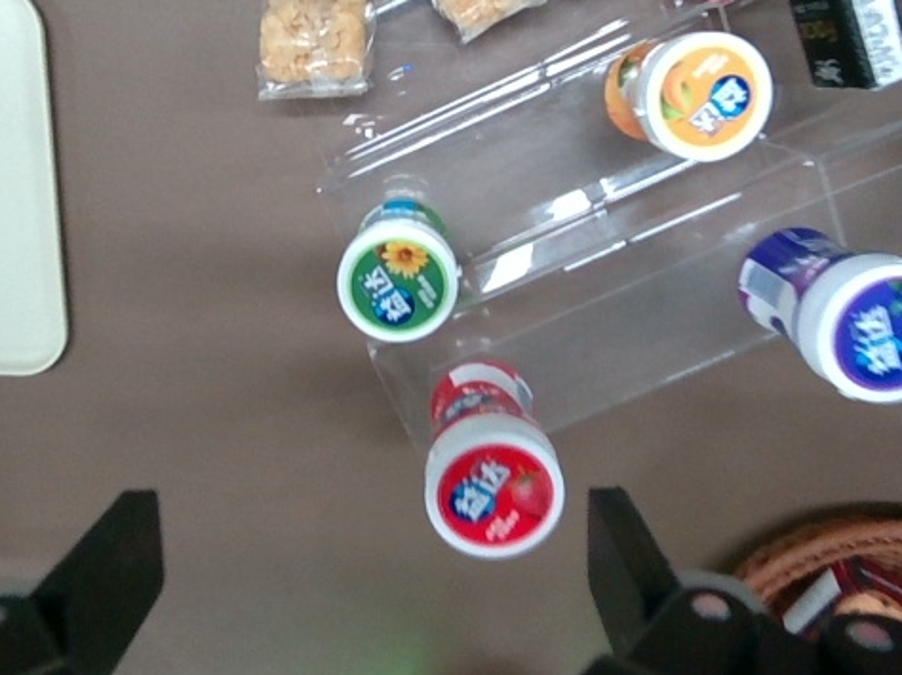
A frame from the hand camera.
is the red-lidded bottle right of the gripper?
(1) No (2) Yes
2
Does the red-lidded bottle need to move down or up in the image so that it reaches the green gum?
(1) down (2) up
2
